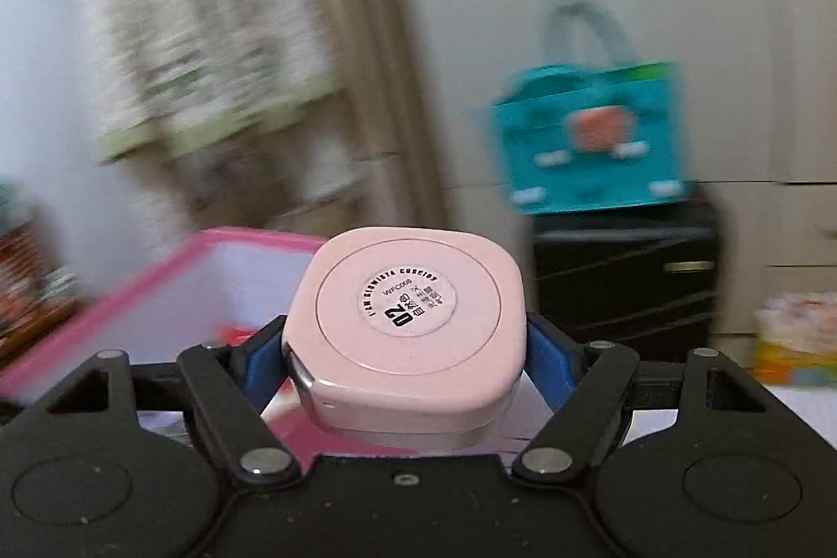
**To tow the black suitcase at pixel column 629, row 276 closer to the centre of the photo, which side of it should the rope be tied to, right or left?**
left

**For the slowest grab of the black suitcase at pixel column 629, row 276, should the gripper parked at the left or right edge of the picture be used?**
left

